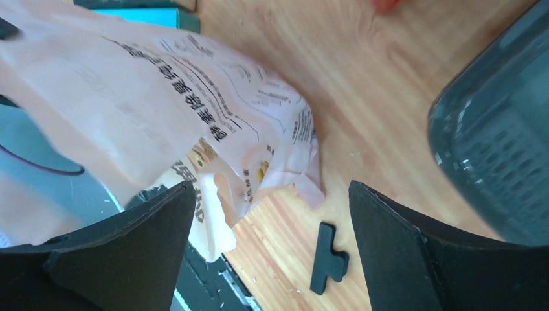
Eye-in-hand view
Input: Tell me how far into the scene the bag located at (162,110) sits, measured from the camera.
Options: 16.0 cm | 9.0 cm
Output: 16.0 cm
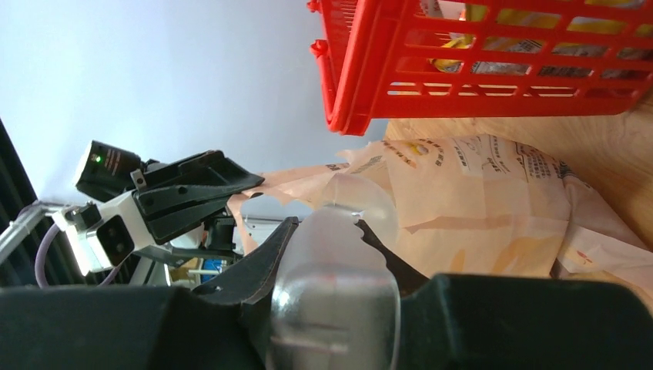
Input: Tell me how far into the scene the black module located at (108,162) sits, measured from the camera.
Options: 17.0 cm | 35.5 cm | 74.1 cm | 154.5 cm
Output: 35.5 cm
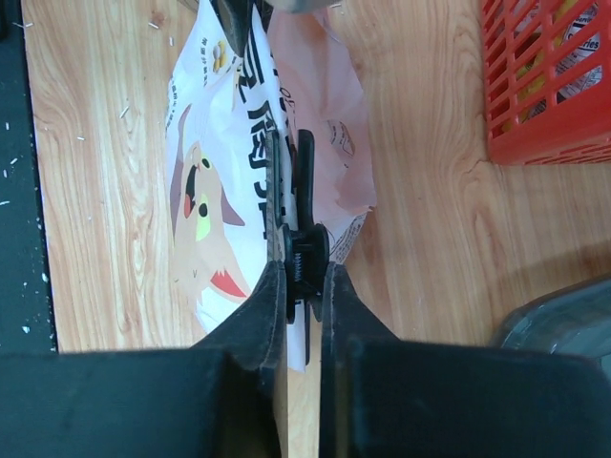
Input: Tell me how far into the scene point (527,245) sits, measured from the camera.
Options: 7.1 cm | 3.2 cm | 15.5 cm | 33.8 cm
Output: 33.8 cm
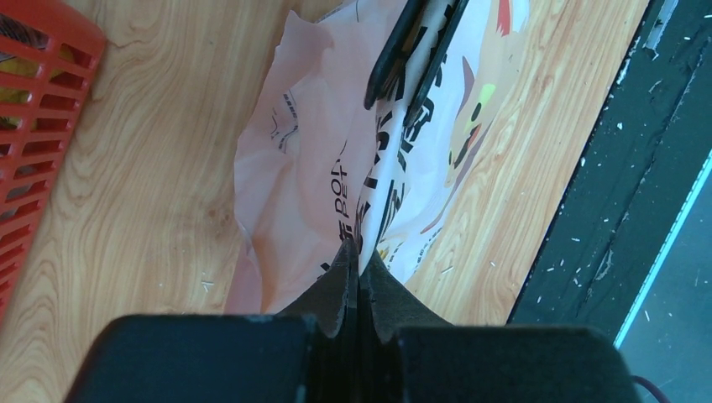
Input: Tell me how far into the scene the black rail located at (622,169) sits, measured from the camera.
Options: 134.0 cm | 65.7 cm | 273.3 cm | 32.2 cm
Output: 32.2 cm
